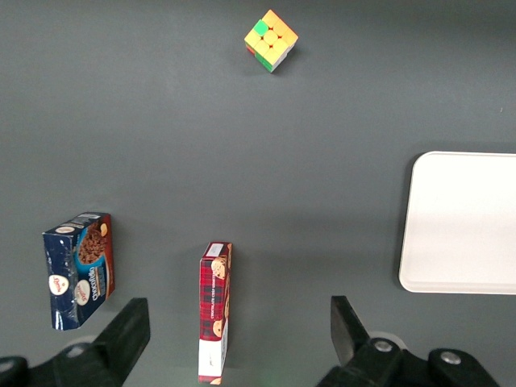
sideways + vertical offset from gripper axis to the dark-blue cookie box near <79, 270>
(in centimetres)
left by 27.1 centimetres and down by 11.5 centimetres

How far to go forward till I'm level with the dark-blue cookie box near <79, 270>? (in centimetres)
around 31.2 centimetres

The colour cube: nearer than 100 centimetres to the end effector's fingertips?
yes

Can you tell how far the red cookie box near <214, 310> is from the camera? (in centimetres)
around 50.9 centimetres

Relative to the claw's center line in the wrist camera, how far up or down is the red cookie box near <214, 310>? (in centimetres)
down by 18.7 centimetres

